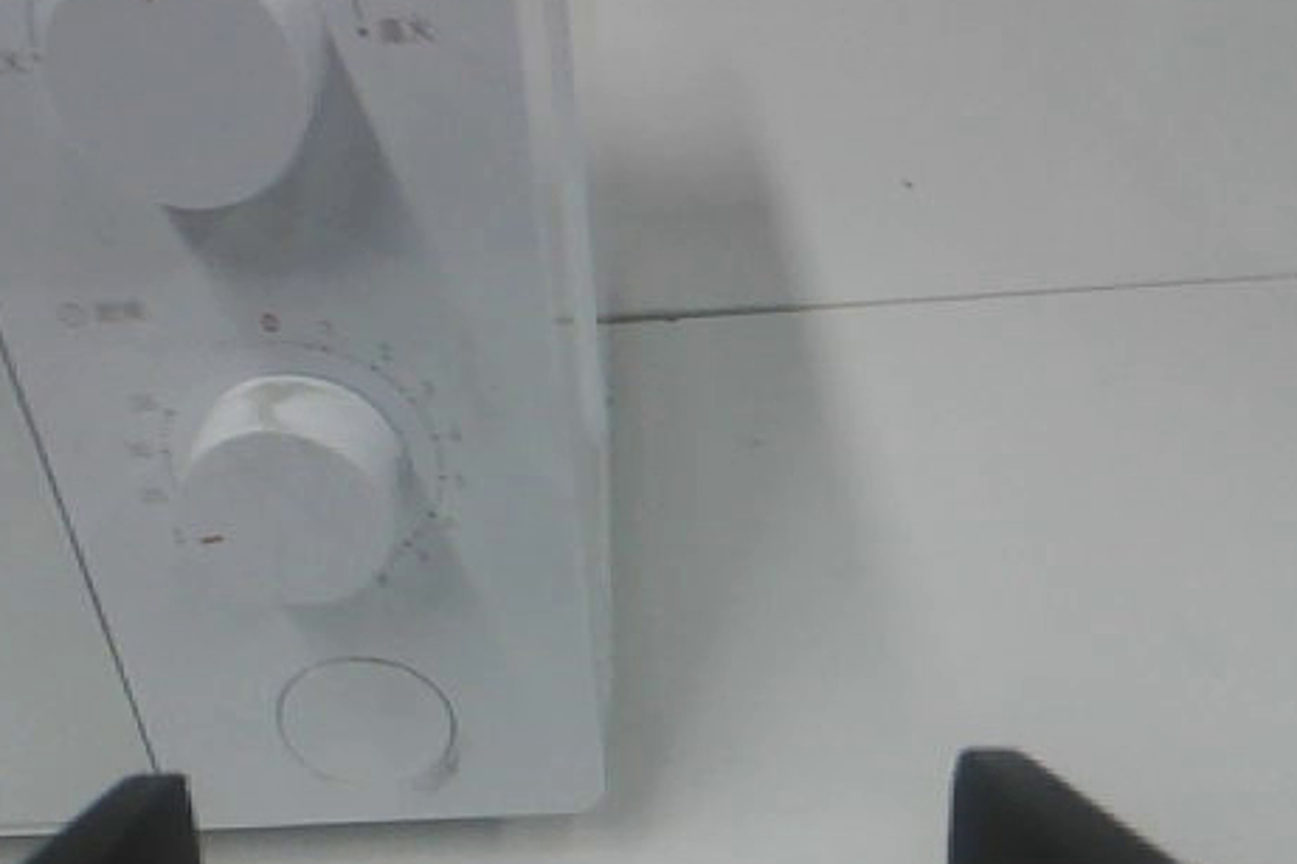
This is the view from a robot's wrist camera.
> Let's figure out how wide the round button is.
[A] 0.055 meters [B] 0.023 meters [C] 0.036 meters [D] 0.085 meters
C
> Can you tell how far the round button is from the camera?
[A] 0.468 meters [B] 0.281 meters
B
